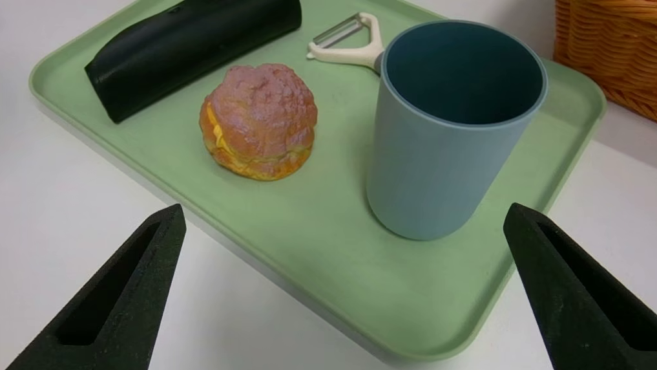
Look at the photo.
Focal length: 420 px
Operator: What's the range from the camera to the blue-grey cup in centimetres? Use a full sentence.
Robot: The blue-grey cup lies at roughly 22.5 cm from the camera.
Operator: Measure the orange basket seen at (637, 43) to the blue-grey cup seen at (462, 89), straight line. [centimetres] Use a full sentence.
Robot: In the real scene, the orange basket seen at (637, 43) and the blue-grey cup seen at (462, 89) are separated by 14.1 cm, point to point.
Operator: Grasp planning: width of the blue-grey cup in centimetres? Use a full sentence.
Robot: The width of the blue-grey cup is 6.7 cm.
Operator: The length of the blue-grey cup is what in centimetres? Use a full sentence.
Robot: The real-world length of the blue-grey cup comes to approximately 11.2 cm.
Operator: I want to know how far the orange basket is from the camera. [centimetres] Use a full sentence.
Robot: The range from the camera to the orange basket is 26.6 cm.
